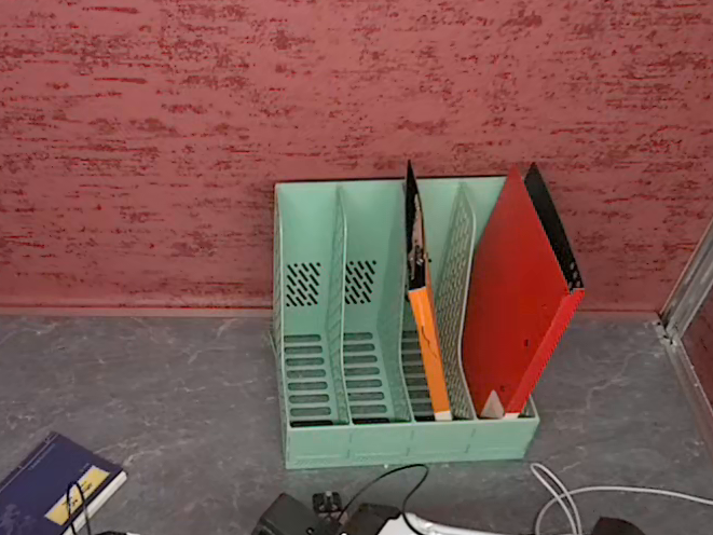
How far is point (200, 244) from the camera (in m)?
1.17
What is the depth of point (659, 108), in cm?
99.7
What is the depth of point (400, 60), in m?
0.94
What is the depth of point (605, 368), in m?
1.18
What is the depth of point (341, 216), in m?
1.03
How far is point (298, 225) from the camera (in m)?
1.04
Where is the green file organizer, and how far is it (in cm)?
(353, 378), 115.4 cm
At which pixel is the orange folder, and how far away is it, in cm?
(415, 237), 89.9 cm
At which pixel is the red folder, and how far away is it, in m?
(512, 291), 0.999 m
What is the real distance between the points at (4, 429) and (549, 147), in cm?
83.5
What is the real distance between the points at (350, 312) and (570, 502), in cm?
40.6
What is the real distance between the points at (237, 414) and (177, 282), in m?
0.26
